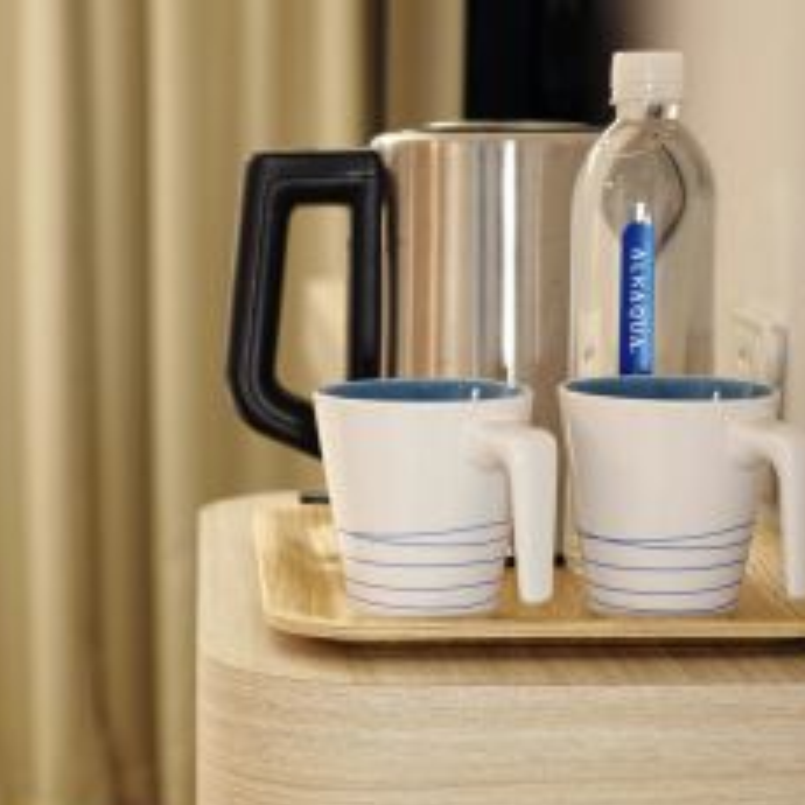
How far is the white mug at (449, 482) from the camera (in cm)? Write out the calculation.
Edges: (326, 493), (557, 493)
Real size ≈ 11.8 cm
Apparent size = 557 - 326 = 231 px
Focal length ≈ 2570 px
Distance = focal length * real size / apparent size = 2570 * 11.8 / 231 = 131.3 cm
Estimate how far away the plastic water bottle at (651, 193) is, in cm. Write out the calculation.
Edges: (643, 50), (643, 376)
Real size ≈ 18.7 cm
Apparent size = 376 - 50 = 326 px
Distance = focal length * real size / apparent size = 2570 * 18.7 / 326 = 147.4 cm
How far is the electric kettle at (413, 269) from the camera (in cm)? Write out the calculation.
Edges: (231, 290), (570, 290)
Real size ≈ 20.3 cm
Apparent size = 570 - 231 = 339 px
Distance = focal length * real size / apparent size = 2570 * 20.3 / 339 = 153.9 cm
